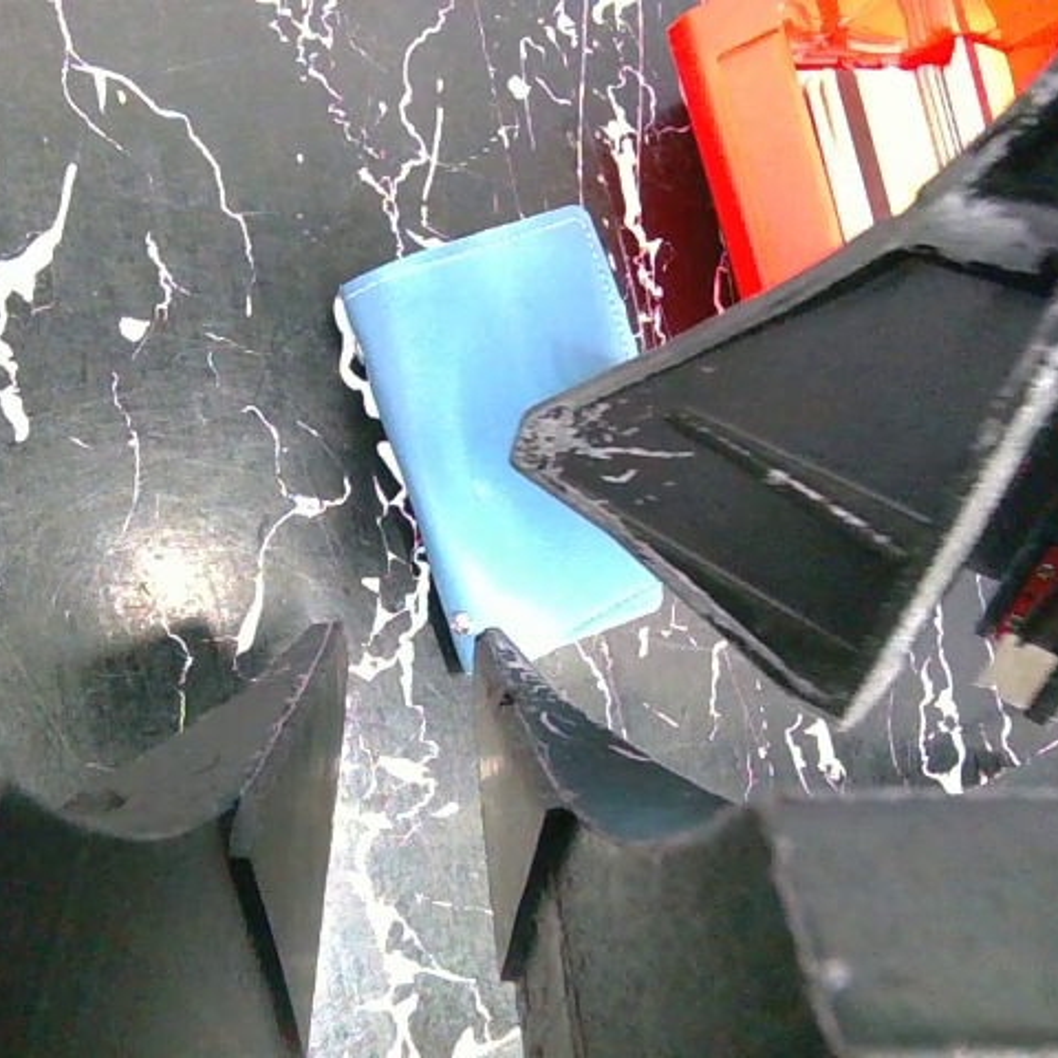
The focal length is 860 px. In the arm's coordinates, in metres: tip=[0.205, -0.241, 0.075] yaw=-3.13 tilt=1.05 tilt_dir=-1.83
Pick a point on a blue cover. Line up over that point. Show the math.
Blue cover: at (474, 329)
Where the gripper would land: (292, 645)
Gap right in the image ≈ 0.037 m
Gap up in the image ≈ 0.079 m
Image right, in the arm's axes = (cos(yaw), sin(yaw)) = (cos(-3.13), sin(-3.13)) = (-1.000, -0.012)
Image up, in the arm's axes = (-sin(yaw), cos(yaw)) = (0.012, -1.000)
Move = gap right × image right + gap up × image up = 0.037 × (-1.000, -0.012) + 0.079 × (0.012, -1.000) = (-0.036, -0.079) m
New position = tip + move = (0.205, -0.241) + (-0.036, -0.079) = (0.169, -0.320) m
Distance to move = √((-0.036)² + (-0.079)²) = 0.087 m
Lined up already (within 0.02 m)? 0.087 ≥ 0.02, so no
